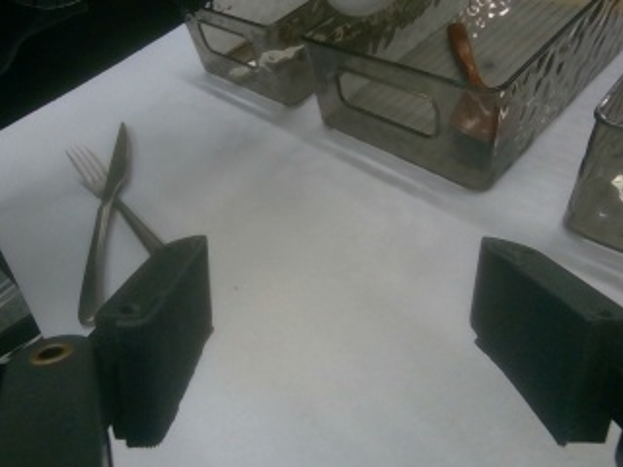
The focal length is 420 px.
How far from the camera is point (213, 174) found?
34.5cm

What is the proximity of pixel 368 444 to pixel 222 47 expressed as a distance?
361 millimetres

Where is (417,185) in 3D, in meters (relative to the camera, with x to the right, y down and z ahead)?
(0.072, -0.032, 0.289)

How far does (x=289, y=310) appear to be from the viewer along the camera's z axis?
9.81 inches

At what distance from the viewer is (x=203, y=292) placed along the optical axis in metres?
0.093

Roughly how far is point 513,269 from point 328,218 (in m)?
0.206

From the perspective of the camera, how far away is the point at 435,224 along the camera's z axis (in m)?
0.266

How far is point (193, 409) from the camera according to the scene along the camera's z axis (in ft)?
0.733

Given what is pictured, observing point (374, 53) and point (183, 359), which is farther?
point (374, 53)

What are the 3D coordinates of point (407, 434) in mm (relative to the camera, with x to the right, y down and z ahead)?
(44, 92, 194)

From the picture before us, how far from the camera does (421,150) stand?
0.284 meters

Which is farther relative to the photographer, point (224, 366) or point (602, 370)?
point (224, 366)

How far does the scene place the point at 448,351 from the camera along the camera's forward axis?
21.4 centimetres

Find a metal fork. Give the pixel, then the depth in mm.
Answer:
(98,183), 370 mm

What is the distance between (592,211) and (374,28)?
0.225 m

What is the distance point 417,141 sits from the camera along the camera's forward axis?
280 mm

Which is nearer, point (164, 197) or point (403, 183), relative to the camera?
point (403, 183)
